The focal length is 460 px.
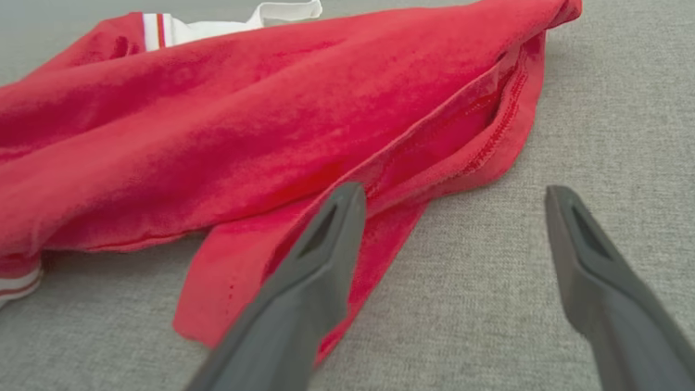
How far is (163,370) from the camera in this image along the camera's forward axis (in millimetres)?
169

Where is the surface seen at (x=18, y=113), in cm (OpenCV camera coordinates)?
(-12.4, -3.2, 19.6)

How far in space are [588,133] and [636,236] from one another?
56 millimetres

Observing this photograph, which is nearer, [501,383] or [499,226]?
[501,383]

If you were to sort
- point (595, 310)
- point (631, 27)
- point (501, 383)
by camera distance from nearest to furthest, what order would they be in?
1. point (595, 310)
2. point (501, 383)
3. point (631, 27)

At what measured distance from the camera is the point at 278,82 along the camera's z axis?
17.5 cm

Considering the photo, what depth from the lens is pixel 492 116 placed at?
181 mm

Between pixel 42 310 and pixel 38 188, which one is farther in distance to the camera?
pixel 42 310

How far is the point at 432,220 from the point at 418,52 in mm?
67

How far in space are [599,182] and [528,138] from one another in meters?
0.038

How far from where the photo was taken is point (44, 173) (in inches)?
7.13

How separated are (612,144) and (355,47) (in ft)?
0.379

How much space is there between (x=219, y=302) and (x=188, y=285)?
15 mm

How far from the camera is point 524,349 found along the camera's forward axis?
13.5 cm

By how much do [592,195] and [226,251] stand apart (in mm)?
133

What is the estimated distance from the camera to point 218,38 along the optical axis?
0.200 metres

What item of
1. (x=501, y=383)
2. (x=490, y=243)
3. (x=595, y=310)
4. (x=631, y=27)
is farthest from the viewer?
(x=631, y=27)

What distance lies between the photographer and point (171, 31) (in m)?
0.300

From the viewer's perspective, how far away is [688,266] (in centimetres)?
13.5

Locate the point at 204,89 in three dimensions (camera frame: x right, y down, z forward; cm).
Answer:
(-5.7, -4.4, 19.7)

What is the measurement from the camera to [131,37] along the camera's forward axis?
281mm

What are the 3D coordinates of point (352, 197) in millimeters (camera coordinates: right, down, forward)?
(1, 0, 100)
